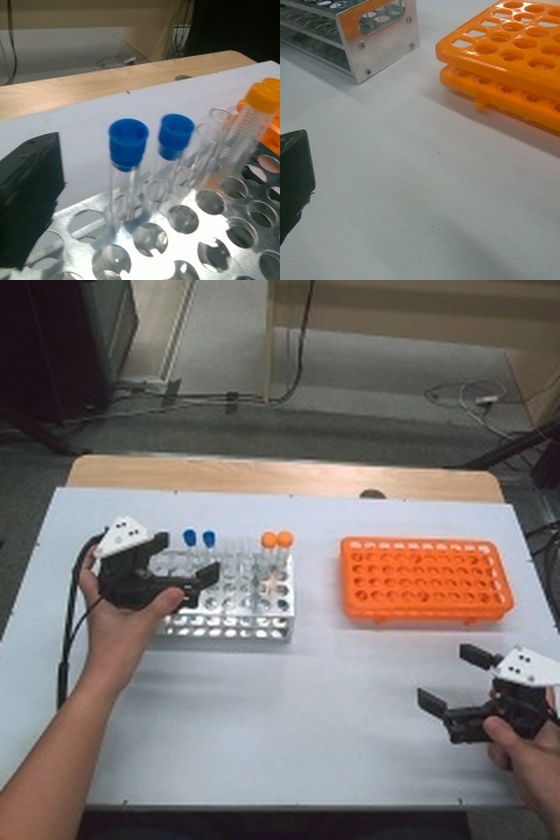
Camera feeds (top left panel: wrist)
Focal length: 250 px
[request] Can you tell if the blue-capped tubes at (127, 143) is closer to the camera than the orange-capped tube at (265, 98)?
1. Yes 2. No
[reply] 1. Yes
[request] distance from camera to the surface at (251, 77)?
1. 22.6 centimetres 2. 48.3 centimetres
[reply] 2. 48.3 centimetres
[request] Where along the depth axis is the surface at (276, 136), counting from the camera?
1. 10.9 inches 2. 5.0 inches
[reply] 1. 10.9 inches
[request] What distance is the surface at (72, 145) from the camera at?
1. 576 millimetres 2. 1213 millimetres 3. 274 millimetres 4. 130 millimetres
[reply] 3. 274 millimetres
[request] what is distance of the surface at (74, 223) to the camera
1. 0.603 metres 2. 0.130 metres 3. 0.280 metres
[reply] 2. 0.130 metres
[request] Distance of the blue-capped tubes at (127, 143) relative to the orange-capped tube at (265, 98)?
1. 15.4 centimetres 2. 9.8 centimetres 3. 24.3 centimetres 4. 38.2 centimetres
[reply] 2. 9.8 centimetres
